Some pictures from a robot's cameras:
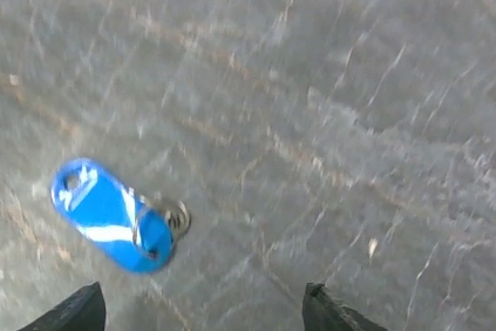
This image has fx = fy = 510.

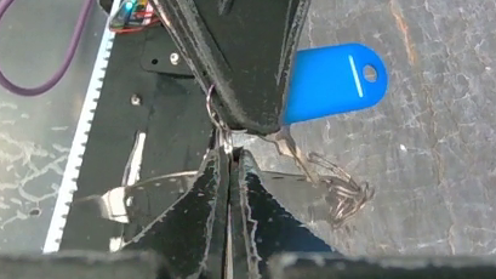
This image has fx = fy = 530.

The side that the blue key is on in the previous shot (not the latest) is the left.
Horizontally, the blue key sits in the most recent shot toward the right.
